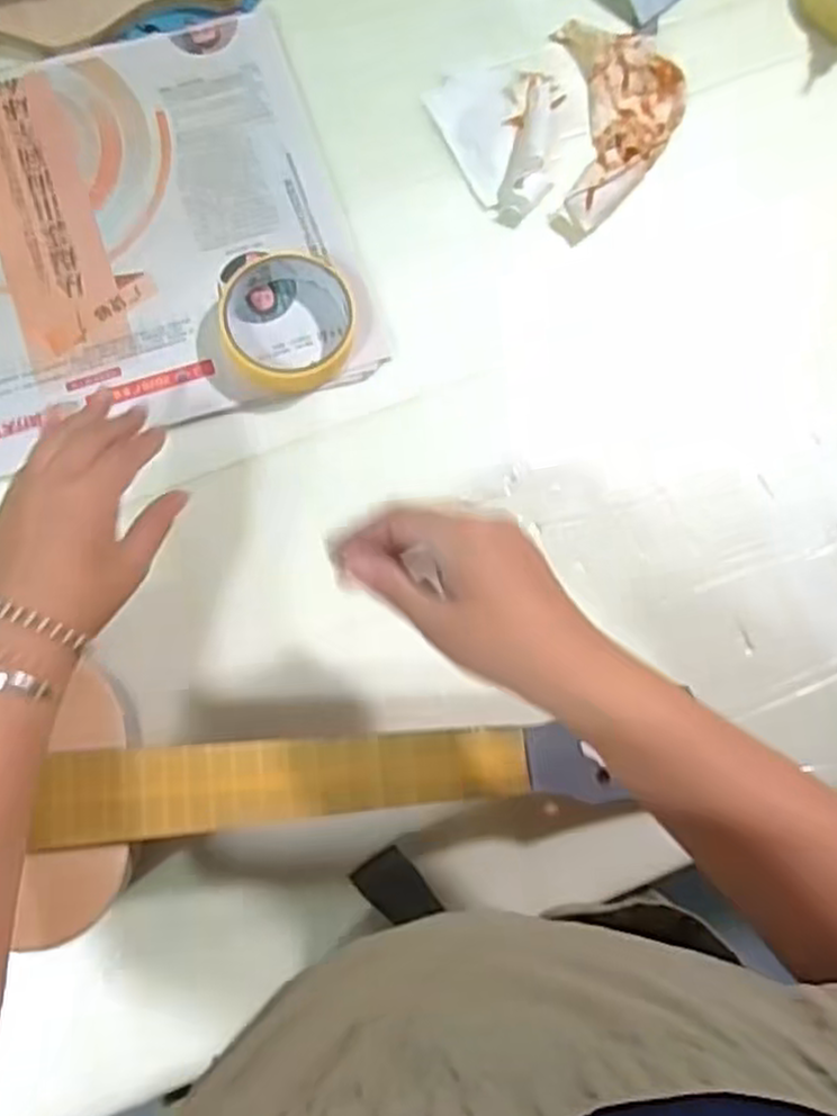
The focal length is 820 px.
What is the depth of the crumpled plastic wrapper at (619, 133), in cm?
55.6
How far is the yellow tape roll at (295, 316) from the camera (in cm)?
52.1
